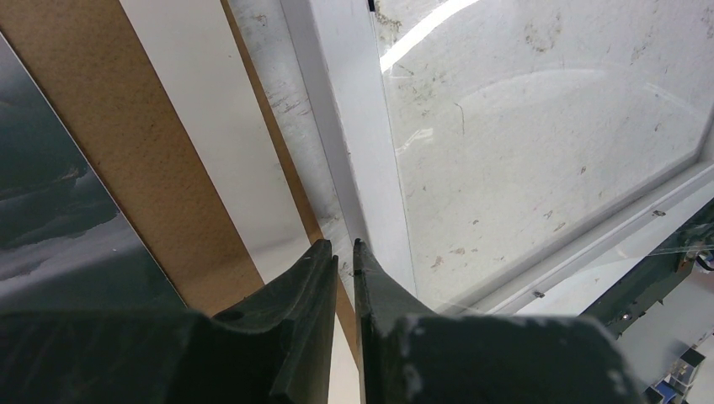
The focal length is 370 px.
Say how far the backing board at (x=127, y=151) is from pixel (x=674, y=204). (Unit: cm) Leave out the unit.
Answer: 39.3
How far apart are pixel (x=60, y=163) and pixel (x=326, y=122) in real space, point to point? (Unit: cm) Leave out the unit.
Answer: 8.2
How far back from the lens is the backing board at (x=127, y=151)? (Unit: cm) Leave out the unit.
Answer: 11.4
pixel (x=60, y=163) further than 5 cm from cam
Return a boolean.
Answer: True
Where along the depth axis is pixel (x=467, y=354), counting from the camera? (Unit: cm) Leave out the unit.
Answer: 3.1
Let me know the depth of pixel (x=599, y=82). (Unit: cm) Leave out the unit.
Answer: 21.2
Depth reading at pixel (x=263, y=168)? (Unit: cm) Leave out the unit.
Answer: 13.8
